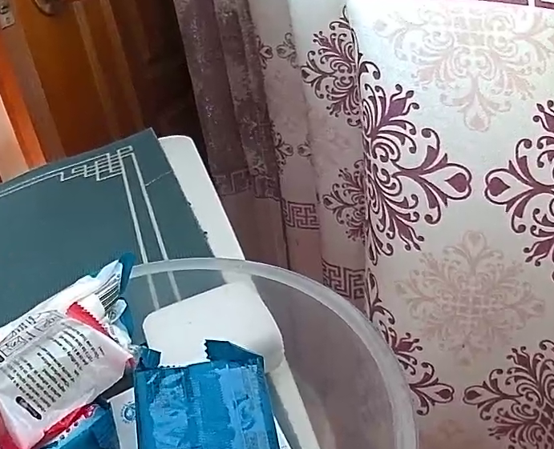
Which one is closer up, pixel (15, 275) or pixel (7, 208)? pixel (15, 275)
Report the depth value at pixel (505, 91). approx. 22.0 cm
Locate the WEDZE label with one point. I don't see any WEDZE label in this image.
Distance of the bowl seen at (382, 383) from the lens? approx. 19.0 cm
